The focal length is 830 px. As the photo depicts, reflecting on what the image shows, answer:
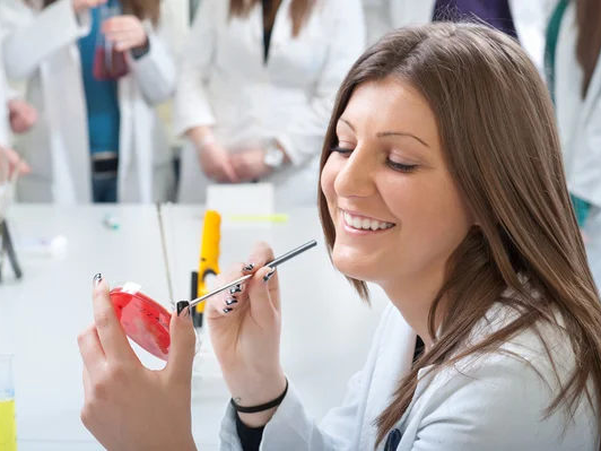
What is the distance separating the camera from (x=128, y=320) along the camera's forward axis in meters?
0.98

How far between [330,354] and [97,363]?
0.66 m

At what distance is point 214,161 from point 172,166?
2.51ft

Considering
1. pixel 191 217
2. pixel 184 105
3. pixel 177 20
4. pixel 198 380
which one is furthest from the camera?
pixel 177 20

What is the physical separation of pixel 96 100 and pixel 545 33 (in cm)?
166

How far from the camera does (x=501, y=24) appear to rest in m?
2.85

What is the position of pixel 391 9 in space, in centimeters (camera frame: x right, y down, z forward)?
(32, -77, 297)

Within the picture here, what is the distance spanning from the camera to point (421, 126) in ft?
2.96

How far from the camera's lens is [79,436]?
1144 millimetres

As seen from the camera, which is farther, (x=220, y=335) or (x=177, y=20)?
(x=177, y=20)

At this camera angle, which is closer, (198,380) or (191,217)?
(198,380)

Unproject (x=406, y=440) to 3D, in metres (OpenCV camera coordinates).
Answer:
(0.11, 0.23, 0.88)

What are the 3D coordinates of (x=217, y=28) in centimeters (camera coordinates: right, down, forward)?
(-29, -68, 287)

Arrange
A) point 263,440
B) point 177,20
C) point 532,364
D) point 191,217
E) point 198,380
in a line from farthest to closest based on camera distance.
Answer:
1. point 177,20
2. point 191,217
3. point 198,380
4. point 263,440
5. point 532,364

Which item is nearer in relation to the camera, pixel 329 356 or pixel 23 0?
pixel 329 356

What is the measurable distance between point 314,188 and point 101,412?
2053 mm

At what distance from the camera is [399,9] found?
292 centimetres

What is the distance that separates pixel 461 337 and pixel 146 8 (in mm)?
2550

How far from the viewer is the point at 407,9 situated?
290cm

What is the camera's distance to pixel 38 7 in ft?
10.3

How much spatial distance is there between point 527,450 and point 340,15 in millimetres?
2201

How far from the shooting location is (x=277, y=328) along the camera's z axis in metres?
1.09

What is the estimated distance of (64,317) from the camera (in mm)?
1594
